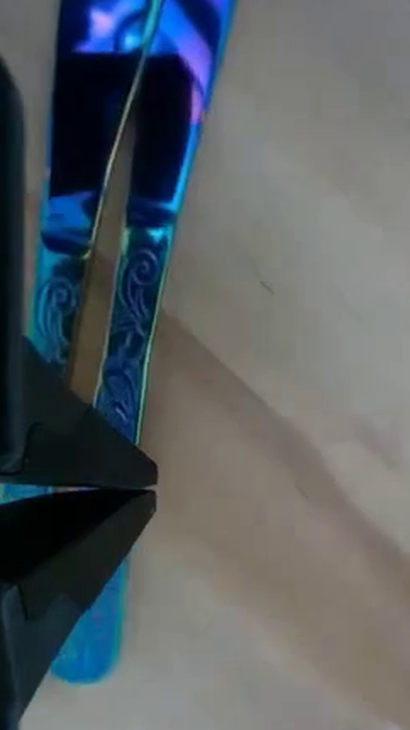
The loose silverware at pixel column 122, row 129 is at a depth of 11.9 centimeters.
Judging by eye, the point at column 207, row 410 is 13.0 centimeters from the camera.
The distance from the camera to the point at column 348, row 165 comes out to 11.9 centimeters.
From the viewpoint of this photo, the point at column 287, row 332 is 12.6 centimeters away.
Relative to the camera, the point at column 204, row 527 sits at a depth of 13.5 centimeters.
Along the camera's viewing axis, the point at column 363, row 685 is 13.7 centimeters out.
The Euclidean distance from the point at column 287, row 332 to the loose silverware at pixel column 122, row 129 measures 5.5 centimeters.
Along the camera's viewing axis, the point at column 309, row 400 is 12.7 centimeters out.
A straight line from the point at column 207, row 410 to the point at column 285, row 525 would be 3.5 centimeters long.
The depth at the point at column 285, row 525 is 13.2 centimeters.
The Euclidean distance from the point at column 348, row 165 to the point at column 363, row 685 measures 13.0 centimeters.
